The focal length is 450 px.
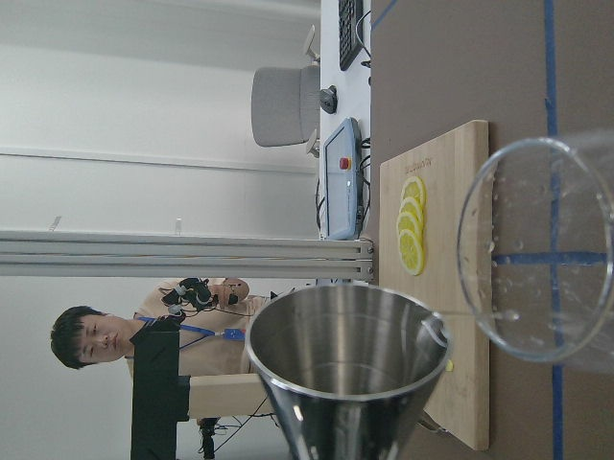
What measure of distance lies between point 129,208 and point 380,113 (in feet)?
6.84

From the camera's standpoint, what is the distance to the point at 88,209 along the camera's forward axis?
7.988 ft

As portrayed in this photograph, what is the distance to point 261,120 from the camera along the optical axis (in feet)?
7.35

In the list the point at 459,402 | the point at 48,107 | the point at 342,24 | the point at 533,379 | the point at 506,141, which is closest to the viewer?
the point at 533,379

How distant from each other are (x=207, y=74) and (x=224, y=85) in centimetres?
11.9

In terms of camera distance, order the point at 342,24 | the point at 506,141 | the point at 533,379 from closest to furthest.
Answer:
the point at 533,379
the point at 506,141
the point at 342,24

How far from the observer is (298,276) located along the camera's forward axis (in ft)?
2.29

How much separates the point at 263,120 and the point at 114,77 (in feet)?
3.19

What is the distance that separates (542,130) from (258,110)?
1984 mm

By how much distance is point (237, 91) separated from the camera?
2703mm

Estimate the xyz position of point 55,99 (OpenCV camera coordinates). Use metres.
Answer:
(-1.384, -0.732, 2.440)

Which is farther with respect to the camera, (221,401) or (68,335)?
(68,335)

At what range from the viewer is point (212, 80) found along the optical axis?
2670 millimetres

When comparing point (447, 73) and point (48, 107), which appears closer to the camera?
point (447, 73)

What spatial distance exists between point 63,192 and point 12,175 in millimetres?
263

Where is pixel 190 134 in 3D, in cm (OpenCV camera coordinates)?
(-68.4, -57.3, 260.9)

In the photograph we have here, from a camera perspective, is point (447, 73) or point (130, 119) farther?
point (130, 119)

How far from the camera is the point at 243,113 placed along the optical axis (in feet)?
8.86

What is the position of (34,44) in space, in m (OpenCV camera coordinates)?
(-1.500, -1.032, 2.433)

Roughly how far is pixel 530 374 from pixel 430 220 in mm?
203

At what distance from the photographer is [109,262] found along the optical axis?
629 mm

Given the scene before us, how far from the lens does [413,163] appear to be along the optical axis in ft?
1.89

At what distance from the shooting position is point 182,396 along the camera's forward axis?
1239 mm
